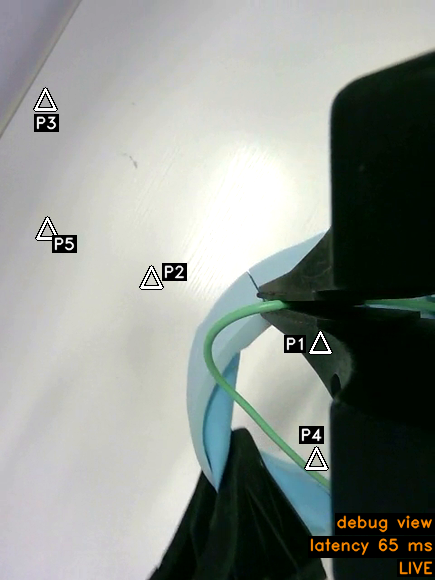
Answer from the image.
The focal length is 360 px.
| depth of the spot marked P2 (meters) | 0.431 |
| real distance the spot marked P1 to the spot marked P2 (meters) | 0.364 |
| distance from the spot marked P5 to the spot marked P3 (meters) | 0.183 |
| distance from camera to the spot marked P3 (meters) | 0.480 |
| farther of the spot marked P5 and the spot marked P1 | spot marked P5 |
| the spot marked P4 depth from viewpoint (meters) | 0.384 |
